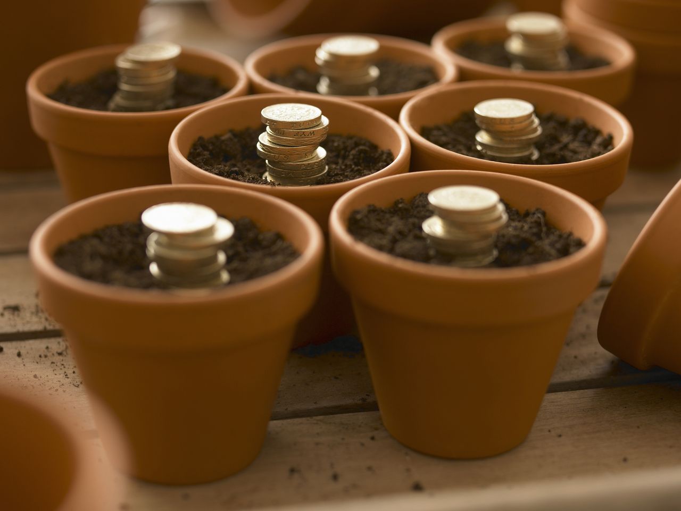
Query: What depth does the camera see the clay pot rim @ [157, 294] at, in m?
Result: approx. 0.368 meters
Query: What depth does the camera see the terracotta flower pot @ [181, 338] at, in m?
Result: approx. 0.367 meters
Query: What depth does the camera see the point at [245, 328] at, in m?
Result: approx. 0.373 meters
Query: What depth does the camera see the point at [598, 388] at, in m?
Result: approx. 0.466 meters
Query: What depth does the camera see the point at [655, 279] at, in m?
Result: approx. 0.441 meters
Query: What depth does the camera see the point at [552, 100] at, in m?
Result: approx. 0.546 meters
